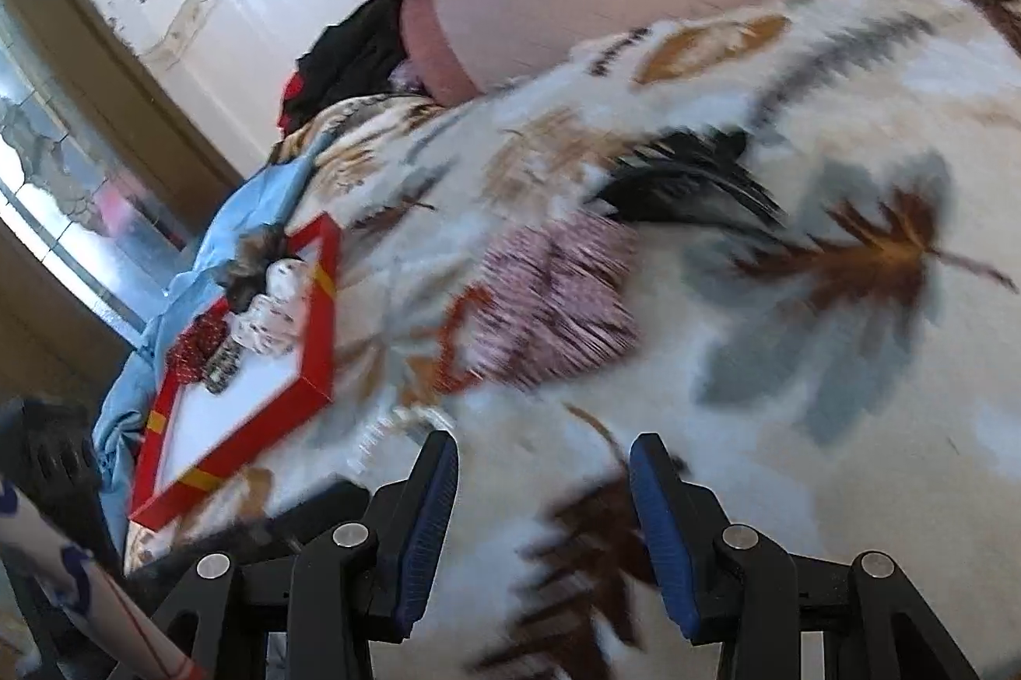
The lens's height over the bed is 15.4 cm.
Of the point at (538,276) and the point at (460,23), the point at (460,23) is higher.
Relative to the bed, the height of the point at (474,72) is 1.5 cm.
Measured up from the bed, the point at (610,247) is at 2.1 cm.
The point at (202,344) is 3.0 cm above the bed.
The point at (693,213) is 0.0 cm above the bed.
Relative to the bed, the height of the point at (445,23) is 9.3 cm.
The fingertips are 4.7 cm off the bed.
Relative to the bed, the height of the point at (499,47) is 3.2 cm.
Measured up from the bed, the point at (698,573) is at 7.0 cm.
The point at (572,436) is 0.0 cm above the bed.
